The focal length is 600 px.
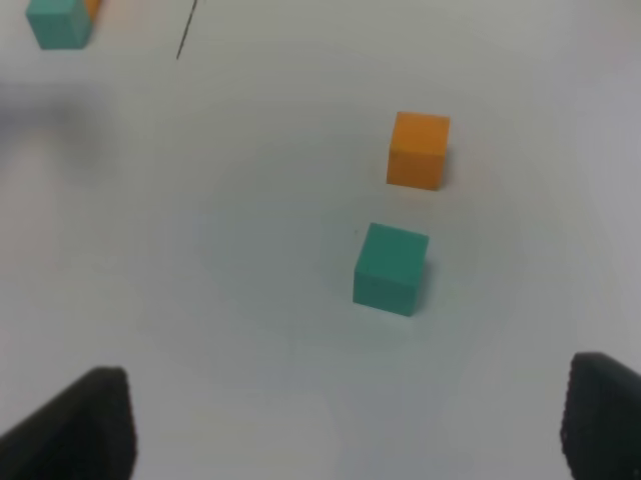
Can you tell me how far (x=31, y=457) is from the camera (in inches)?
3.35

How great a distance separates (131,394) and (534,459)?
0.238 m

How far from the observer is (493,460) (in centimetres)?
34.1

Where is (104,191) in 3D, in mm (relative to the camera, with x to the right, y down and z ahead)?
(-167, -41, 474)

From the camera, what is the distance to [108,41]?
23.39 inches

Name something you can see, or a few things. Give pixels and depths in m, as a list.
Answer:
- orange cube (419,150): 0.439 m

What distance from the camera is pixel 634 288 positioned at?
40.8 cm

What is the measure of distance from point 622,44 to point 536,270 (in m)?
0.290

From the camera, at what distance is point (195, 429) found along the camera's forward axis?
356 millimetres

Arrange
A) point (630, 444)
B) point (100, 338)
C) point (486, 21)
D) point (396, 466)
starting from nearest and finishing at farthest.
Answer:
point (630, 444) → point (396, 466) → point (100, 338) → point (486, 21)

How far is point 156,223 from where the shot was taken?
453 mm

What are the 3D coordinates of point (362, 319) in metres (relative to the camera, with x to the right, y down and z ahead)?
(0.029, 0.050, 0.399)

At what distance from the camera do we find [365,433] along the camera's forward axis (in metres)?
0.352

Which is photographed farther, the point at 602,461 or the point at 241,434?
the point at 241,434

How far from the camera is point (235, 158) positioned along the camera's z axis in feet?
1.620

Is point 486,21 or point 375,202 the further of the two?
point 486,21

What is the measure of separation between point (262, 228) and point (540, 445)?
233 mm
